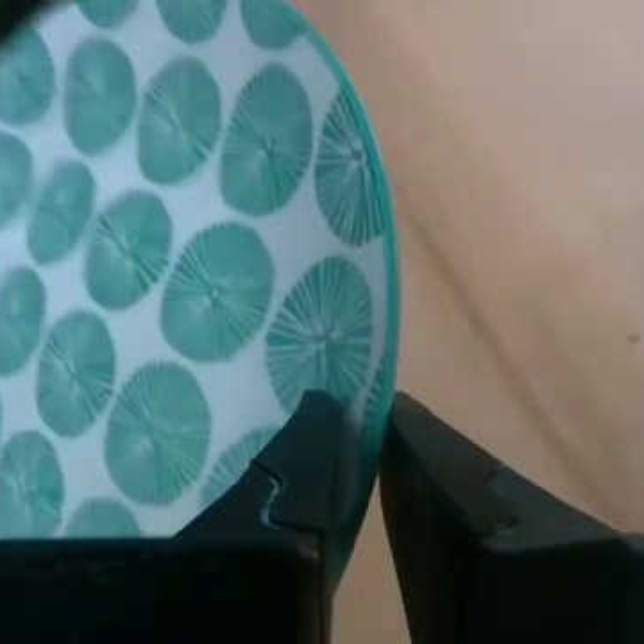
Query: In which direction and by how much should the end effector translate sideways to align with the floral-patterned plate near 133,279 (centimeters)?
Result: left by 6.3 centimeters
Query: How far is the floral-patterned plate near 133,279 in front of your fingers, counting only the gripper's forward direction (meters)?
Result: 0.058 meters
